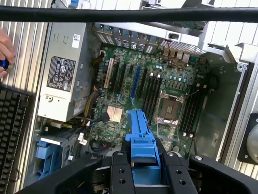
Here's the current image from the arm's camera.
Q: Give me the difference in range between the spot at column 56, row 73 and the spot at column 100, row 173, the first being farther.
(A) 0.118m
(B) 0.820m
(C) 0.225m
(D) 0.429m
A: (C) 0.225m
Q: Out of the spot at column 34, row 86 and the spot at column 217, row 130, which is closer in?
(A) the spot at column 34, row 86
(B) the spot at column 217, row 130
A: (B) the spot at column 217, row 130
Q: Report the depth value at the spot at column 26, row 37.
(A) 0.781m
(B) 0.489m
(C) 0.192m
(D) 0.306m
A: (B) 0.489m
